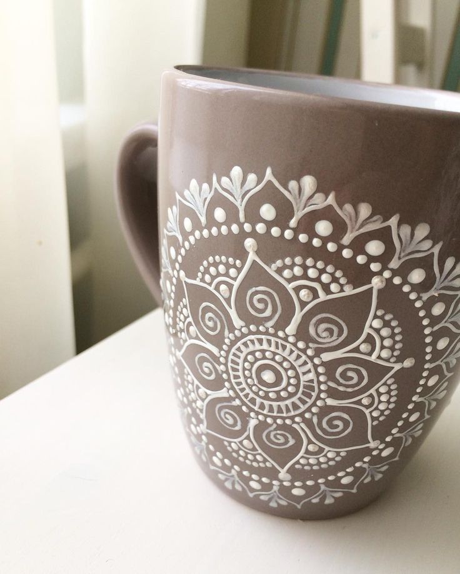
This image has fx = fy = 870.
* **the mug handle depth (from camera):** 10.2 inches
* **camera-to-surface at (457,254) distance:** 7.8 inches
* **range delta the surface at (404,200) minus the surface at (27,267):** -4.6 inches
